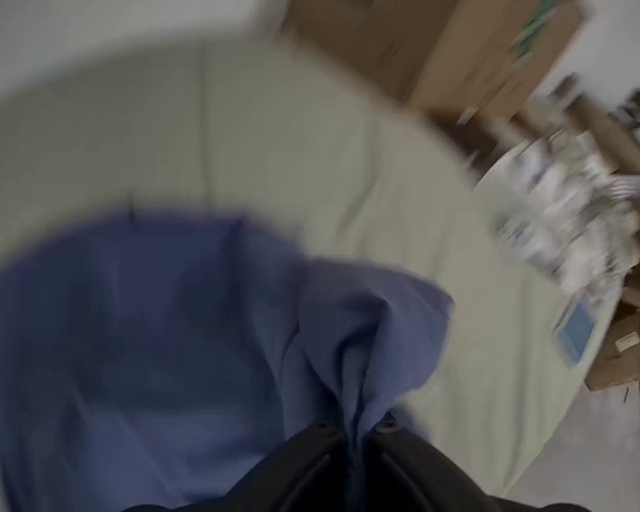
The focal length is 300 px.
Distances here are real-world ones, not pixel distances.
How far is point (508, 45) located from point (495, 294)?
563 mm

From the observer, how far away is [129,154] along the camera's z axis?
1.005 ft

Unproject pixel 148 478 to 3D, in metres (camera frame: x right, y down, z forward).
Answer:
(-0.131, 0.155, 0.151)

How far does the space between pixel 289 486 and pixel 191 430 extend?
157 millimetres

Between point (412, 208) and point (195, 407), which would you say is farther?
point (412, 208)

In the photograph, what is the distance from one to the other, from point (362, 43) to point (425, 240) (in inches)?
21.17

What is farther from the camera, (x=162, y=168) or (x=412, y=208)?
(x=412, y=208)

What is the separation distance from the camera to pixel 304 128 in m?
0.392

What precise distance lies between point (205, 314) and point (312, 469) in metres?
0.187

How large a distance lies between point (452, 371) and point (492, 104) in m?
0.749

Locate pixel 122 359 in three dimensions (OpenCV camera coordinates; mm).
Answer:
(-157, 75, 191)

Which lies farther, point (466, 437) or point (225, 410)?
point (466, 437)

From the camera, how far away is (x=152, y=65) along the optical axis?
42.1 centimetres

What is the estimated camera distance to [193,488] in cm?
15.5

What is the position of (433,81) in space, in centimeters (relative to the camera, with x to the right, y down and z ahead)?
(21.9, -36.4, 51.2)

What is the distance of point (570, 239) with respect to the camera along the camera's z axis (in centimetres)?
38.3

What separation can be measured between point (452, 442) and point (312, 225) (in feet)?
0.862

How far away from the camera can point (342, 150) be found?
0.384m

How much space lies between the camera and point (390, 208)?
0.348 m

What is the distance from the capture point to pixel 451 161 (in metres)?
0.444

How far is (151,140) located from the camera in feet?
1.063

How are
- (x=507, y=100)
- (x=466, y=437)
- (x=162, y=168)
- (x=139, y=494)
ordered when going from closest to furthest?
1. (x=139, y=494)
2. (x=466, y=437)
3. (x=162, y=168)
4. (x=507, y=100)

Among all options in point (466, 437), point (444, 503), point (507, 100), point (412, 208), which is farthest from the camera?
point (507, 100)
